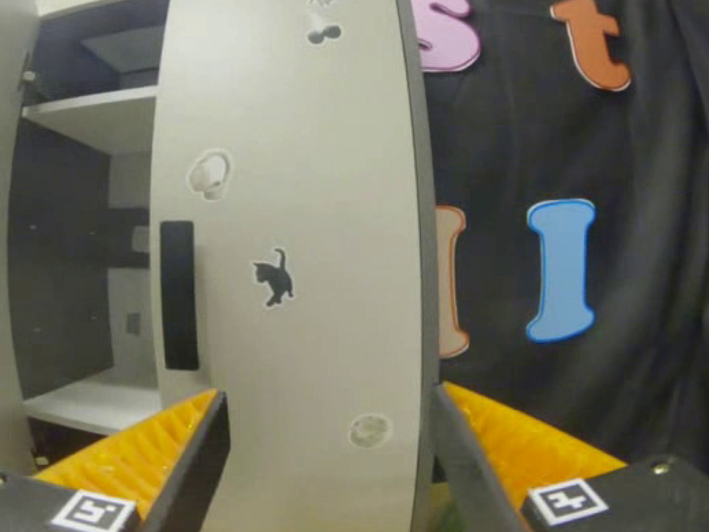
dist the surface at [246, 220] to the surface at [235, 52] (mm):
190
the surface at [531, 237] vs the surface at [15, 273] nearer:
surface at [15, 273]
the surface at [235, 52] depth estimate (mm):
370
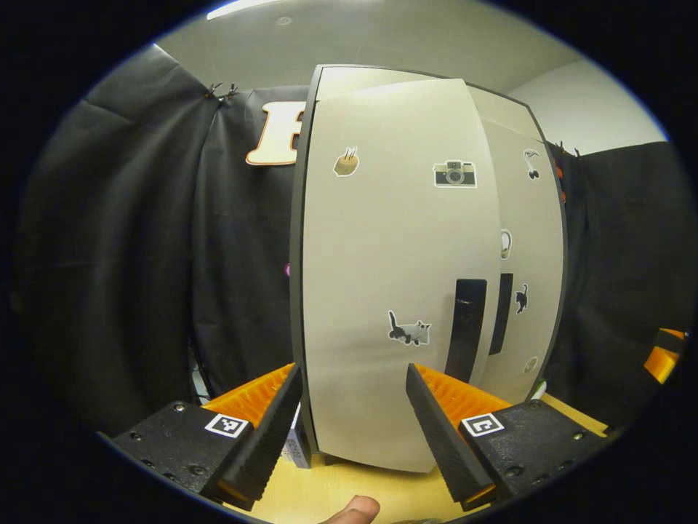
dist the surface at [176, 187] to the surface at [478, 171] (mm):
702
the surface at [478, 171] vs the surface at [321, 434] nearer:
surface at [478, 171]
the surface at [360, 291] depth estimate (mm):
280
